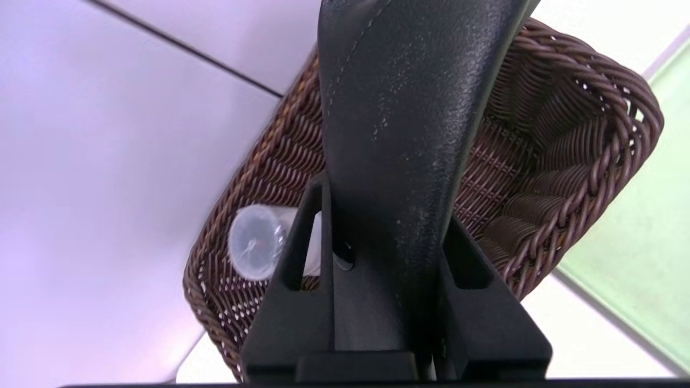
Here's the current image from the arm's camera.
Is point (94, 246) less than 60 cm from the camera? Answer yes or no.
Yes.
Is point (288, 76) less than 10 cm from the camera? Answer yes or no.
No.
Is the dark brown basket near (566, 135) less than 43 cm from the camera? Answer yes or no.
Yes.
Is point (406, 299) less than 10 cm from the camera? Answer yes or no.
Yes.
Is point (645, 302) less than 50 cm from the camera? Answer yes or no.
Yes.
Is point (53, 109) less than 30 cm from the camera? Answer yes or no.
Yes.
